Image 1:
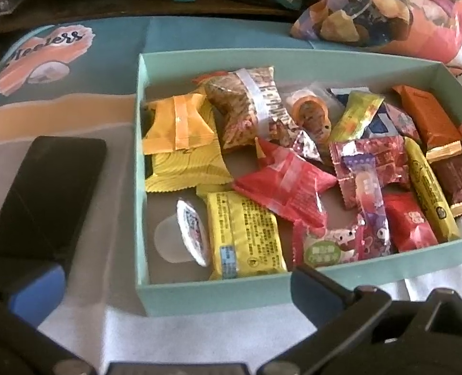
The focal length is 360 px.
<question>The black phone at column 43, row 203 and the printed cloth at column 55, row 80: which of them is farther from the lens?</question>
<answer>the printed cloth</answer>
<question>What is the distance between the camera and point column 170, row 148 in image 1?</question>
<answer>28.6 centimetres</answer>
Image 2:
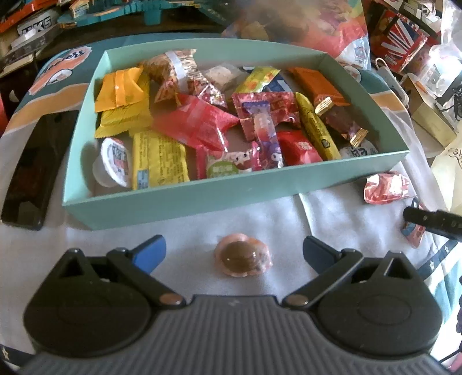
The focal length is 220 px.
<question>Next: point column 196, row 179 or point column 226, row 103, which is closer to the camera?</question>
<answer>point column 196, row 179</answer>
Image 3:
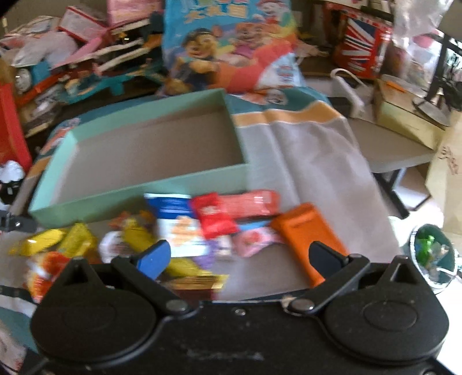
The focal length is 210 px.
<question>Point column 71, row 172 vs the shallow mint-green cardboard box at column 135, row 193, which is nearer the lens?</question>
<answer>the shallow mint-green cardboard box at column 135, row 193</answer>
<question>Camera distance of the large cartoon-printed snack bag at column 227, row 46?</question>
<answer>48.1 centimetres</answer>
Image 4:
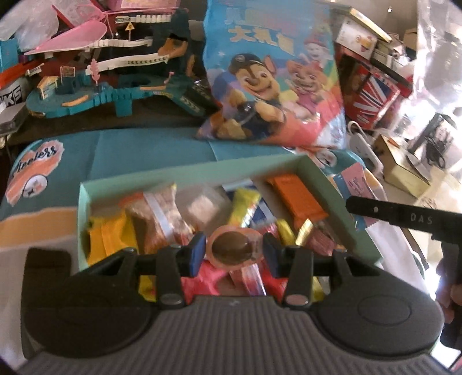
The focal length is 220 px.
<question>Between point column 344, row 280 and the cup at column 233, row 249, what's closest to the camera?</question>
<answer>point column 344, row 280</answer>
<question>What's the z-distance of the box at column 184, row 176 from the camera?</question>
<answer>29.9 centimetres</answer>
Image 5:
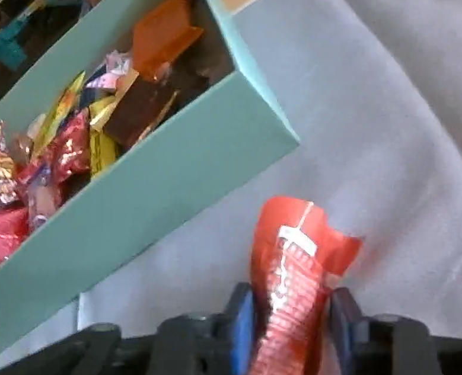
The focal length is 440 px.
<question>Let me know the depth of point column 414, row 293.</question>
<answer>14.9 centimetres</answer>
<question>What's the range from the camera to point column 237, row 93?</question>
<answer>19.0 centimetres</answer>
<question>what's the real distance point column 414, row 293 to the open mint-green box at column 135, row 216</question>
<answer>14.3 centimetres</answer>
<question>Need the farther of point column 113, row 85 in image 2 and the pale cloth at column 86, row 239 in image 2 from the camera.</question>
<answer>point column 113, row 85 in image 2</answer>
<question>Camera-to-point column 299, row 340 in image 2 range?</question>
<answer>4.2 centimetres</answer>
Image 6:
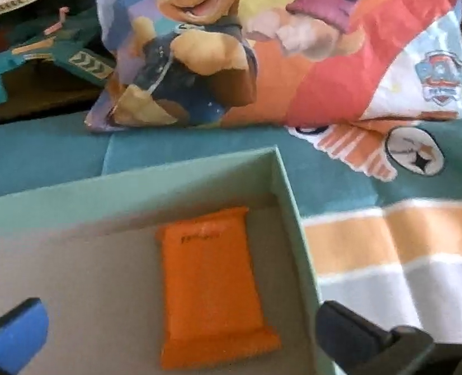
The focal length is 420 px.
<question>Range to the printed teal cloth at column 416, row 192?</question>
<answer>30.7 centimetres</answer>
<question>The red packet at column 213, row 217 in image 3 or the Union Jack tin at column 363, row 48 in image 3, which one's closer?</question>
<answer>the red packet</answer>
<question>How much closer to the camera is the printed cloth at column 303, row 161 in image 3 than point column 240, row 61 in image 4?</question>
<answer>10.8 centimetres</answer>
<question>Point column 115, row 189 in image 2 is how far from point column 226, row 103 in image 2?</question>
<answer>16.0 centimetres</answer>
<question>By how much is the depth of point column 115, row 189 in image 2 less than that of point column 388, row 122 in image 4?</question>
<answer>55.2 centimetres</answer>
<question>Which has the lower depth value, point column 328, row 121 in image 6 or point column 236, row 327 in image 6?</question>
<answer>point column 236, row 327 in image 6</answer>
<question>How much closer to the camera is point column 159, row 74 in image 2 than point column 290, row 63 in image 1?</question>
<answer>13.7 centimetres</answer>
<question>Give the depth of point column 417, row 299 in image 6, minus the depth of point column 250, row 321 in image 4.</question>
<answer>19.5 centimetres</answer>
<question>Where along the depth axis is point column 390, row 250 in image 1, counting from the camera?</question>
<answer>26.4 centimetres</answer>
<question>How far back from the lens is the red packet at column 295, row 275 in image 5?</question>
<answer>13.7 centimetres</answer>
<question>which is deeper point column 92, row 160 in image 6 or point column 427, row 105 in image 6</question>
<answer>point column 92, row 160 in image 6</answer>
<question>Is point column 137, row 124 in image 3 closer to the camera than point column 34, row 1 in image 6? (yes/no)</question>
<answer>yes</answer>
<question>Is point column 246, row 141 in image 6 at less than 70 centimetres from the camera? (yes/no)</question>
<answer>yes</answer>
